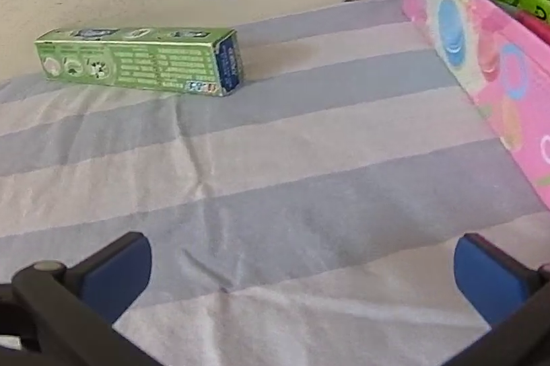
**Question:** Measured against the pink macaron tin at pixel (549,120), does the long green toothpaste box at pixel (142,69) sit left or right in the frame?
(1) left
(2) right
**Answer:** 1

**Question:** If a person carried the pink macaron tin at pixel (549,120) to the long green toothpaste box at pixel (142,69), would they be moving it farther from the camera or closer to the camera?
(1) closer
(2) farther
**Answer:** 2

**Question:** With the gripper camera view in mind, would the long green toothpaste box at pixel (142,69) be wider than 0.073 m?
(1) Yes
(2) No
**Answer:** 2

